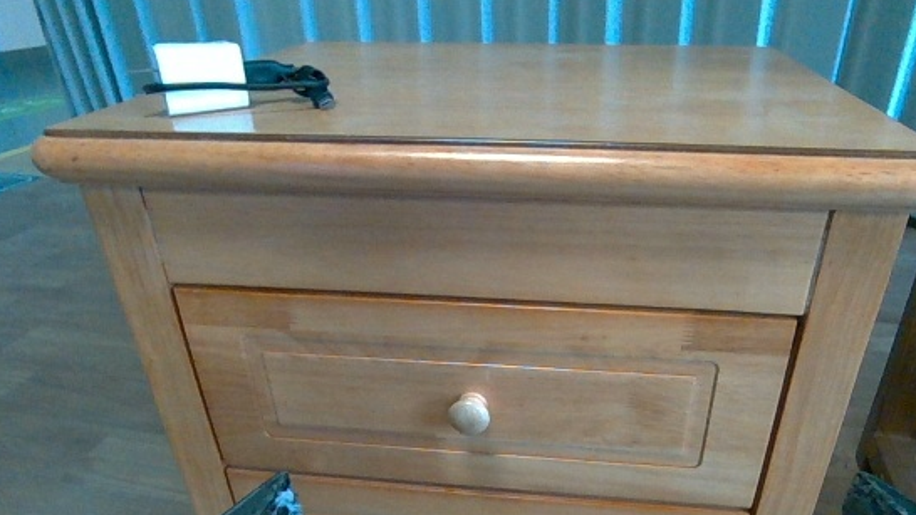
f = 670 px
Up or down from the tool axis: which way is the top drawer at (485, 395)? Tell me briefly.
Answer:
Go down.
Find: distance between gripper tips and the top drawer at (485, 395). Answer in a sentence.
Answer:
From the end effector fingertips to the top drawer at (485, 395) it is 322 millimetres.
